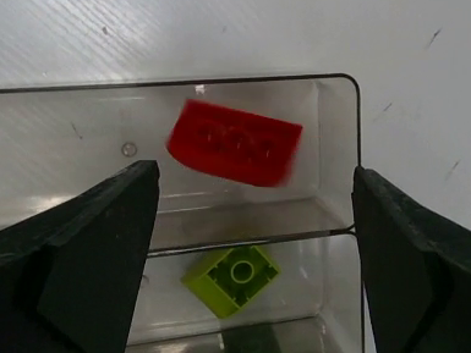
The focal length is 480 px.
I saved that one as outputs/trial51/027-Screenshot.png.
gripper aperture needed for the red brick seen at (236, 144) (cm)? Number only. 3.6
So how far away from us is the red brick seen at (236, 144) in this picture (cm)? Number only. 25.2
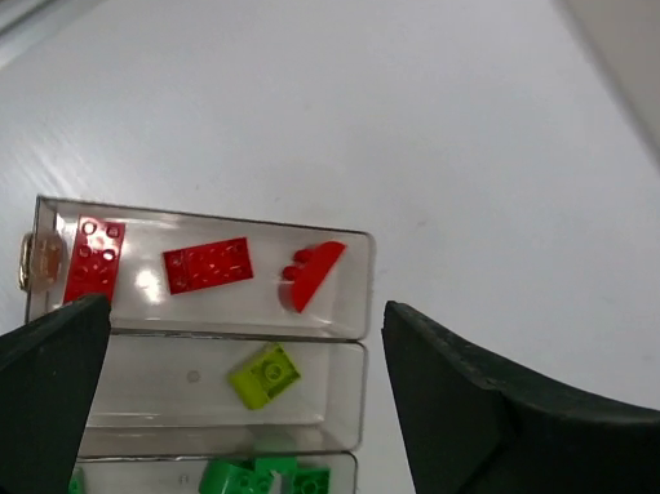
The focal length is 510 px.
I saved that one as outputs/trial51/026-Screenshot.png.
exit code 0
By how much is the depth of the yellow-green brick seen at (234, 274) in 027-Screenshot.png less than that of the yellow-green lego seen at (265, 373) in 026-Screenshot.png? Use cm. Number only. 10.8
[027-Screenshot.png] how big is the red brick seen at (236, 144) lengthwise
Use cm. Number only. 6.5
